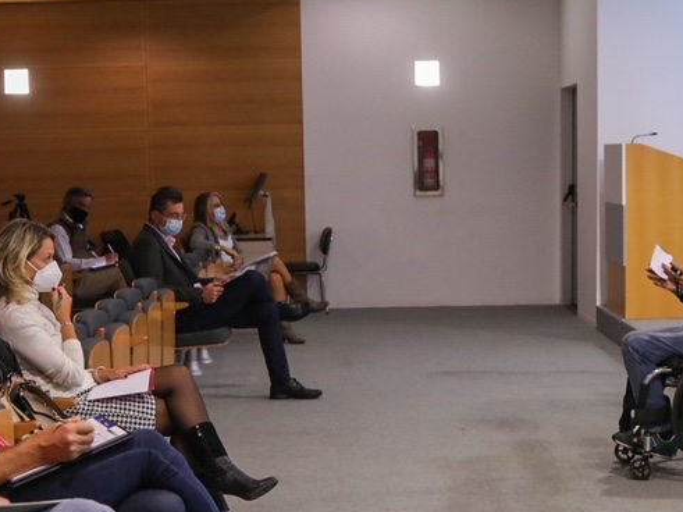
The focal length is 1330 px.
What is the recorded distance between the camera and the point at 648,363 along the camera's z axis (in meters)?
5.74

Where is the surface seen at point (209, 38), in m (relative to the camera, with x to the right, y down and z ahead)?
(-1.21, -2.00, 12.39)

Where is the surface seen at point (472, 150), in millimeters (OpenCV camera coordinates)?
(1244, -991, 12626)

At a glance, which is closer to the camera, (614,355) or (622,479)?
(622,479)

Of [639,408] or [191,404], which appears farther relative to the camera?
[639,408]

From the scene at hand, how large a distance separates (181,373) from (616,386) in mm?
3889

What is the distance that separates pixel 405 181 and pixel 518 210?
1.11 m

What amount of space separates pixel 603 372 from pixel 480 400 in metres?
1.28

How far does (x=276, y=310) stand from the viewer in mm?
8025

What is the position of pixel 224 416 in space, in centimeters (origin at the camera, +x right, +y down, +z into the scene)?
(-64, 88, 724)

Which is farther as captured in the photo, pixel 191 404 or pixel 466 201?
pixel 466 201

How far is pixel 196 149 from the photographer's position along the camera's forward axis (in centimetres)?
1243

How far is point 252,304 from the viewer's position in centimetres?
801

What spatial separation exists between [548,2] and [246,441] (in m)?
7.22

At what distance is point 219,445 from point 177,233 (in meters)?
4.55

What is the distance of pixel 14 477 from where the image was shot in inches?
124

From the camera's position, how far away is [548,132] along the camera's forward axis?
1260 cm

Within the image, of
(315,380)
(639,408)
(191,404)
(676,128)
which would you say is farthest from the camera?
(676,128)

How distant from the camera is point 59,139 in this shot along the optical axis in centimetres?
1246

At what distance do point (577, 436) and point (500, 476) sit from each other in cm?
94

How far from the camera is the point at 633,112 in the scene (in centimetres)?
1065

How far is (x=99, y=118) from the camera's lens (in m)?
12.4

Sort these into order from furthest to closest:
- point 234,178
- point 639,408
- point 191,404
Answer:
point 234,178 → point 639,408 → point 191,404
